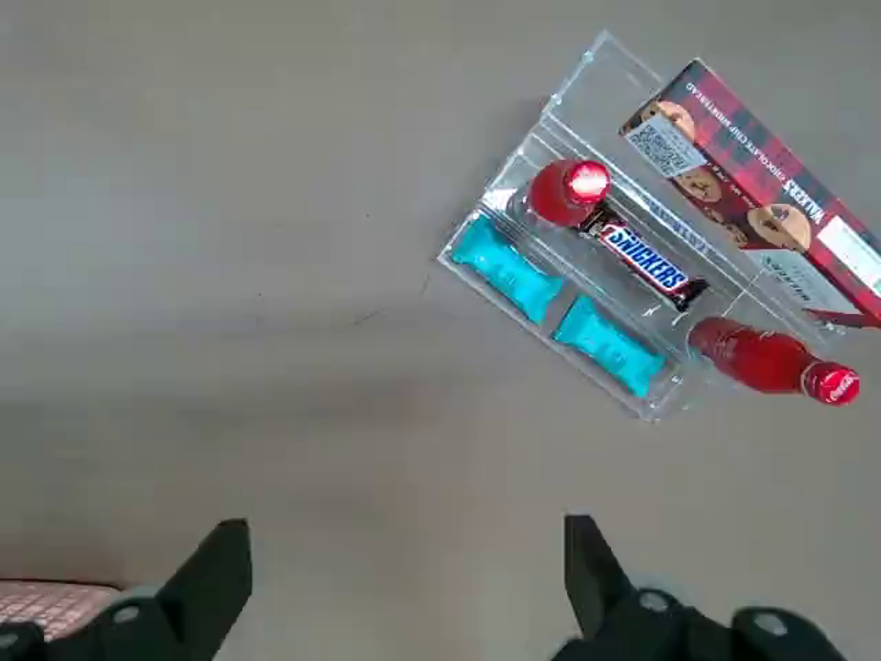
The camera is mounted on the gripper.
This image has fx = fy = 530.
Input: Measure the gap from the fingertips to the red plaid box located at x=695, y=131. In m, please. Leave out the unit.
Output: 0.334
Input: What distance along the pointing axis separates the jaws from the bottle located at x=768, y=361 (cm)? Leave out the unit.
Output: 26.3
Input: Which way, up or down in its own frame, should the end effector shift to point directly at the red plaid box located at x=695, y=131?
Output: up
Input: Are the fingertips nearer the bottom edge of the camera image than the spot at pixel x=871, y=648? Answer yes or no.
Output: no
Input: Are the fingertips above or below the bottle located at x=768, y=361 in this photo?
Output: below
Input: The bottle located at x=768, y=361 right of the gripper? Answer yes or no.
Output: yes
